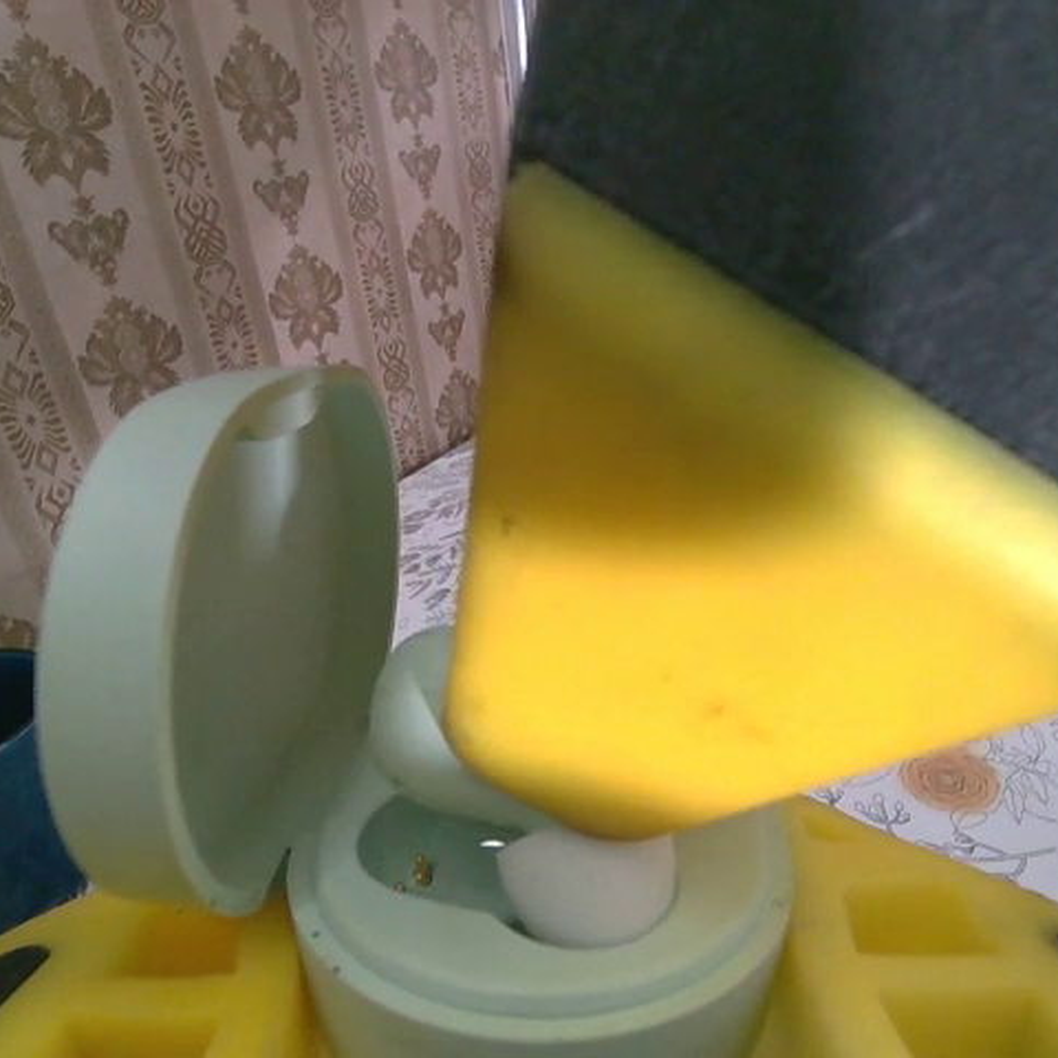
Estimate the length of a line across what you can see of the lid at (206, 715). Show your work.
Physical span: about 3.6 cm
Opposite edges: (184, 902), (247, 372)
Span in the image = sqrt((247 - 184)^2 + (902 - 372)^2) = 534 px
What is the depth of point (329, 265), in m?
0.63
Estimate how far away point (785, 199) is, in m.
0.03
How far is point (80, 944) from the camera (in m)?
0.06
